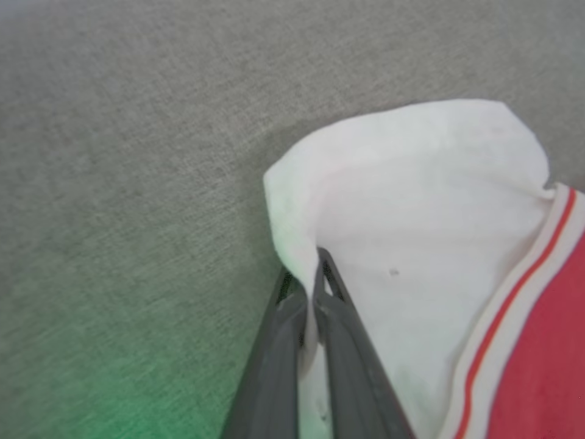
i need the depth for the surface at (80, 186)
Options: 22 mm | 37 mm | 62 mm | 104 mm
104 mm
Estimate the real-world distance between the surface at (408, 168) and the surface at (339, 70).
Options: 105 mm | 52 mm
52 mm
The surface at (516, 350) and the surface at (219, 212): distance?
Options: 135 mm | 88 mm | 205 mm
135 mm
